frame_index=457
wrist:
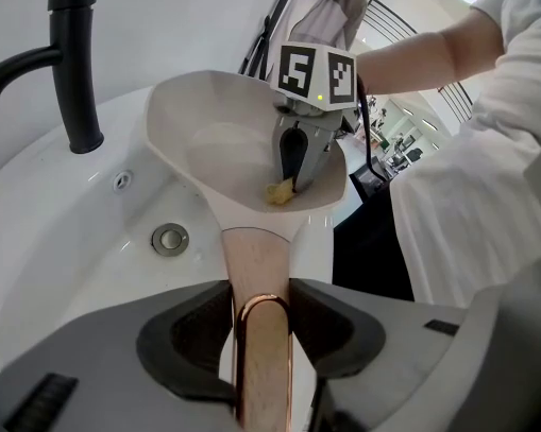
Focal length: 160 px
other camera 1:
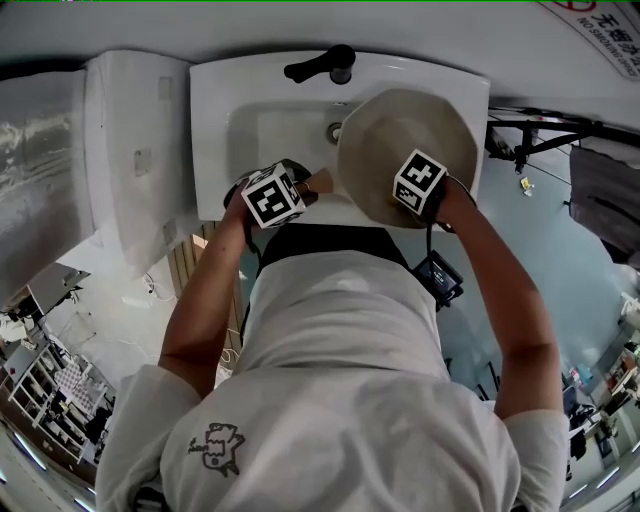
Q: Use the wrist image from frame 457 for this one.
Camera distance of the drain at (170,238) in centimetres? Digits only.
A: 23.9
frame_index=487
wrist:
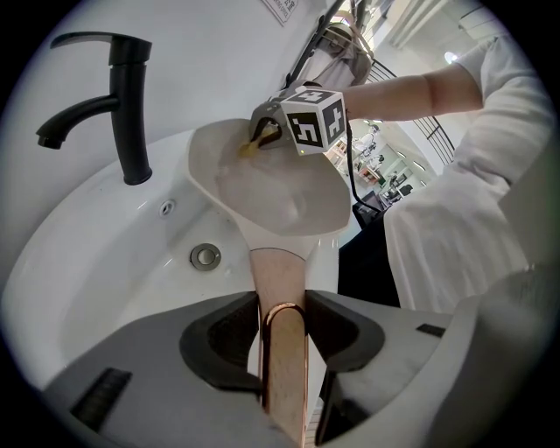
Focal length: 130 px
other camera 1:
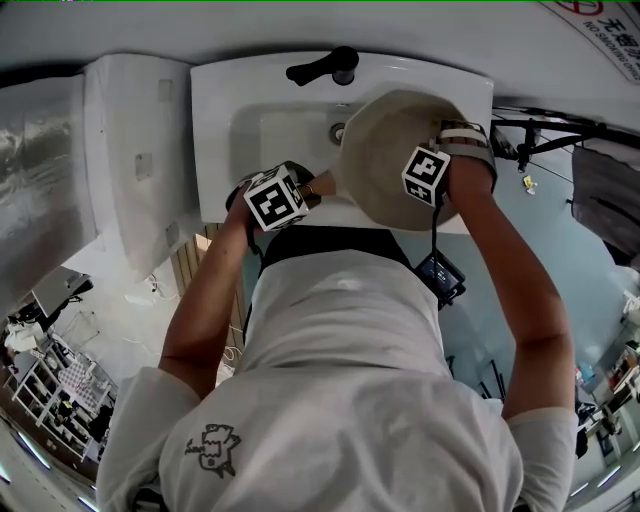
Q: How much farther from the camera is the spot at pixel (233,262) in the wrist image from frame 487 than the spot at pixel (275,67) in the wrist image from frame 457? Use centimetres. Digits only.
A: 11.5
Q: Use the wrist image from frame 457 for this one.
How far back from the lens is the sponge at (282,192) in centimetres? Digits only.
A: 23.2
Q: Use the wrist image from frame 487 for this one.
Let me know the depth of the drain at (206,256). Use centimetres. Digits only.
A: 24.4
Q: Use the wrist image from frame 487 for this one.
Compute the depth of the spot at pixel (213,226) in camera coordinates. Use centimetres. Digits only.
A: 28.4
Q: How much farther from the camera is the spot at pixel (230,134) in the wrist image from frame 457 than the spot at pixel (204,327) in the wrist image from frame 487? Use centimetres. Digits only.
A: 24.1
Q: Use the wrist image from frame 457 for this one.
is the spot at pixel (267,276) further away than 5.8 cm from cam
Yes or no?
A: yes
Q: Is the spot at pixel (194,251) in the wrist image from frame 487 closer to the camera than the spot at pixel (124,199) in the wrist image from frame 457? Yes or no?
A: no
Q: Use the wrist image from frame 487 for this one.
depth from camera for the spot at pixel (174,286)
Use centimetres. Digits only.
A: 18.7
